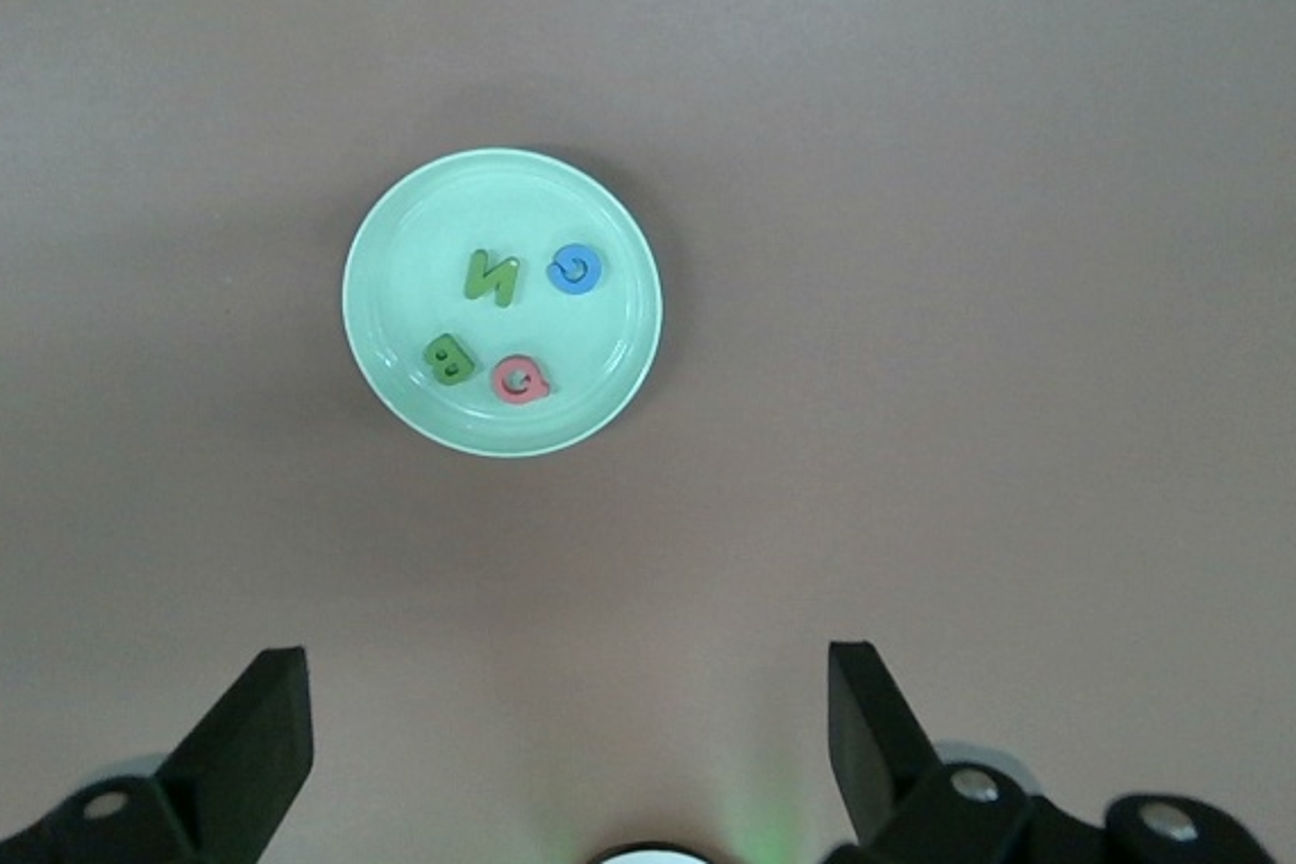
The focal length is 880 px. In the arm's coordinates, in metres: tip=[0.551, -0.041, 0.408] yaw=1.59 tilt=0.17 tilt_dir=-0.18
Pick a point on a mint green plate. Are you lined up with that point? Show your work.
Mint green plate: at (509, 202)
Going straight down, the gripper lands at: (625, 256)
Error right in the picture ≈ -0.071 m
Error up in the picture ≈ 0.033 m
Picture right, in the arm's axes = (cos(yaw), sin(yaw)) = (cos(1.59), sin(1.59)) = (-0.019, 1.000)
Picture up, in the arm's axes = (-sin(yaw), cos(yaw)) = (-1.000, -0.019)
Move = error right · picture right + error up · picture up = -0.071 · (-0.019, 1.000) + 0.033 · (-1.000, -0.019) = (-0.032, -0.072) m
Target = tip + move = (0.551, -0.041) + (-0.032, -0.072) = (0.519, -0.113) m
Length of the move = √((-0.032)² + (-0.072)²) = 0.079 m
Lined up (within 0.02 m)? 0.079 ≥ 0.02, so no
